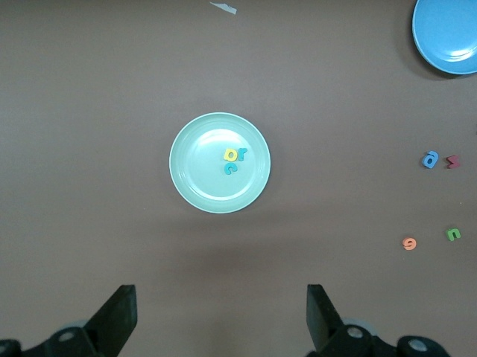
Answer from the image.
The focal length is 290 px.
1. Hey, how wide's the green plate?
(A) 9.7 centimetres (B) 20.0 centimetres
(B)
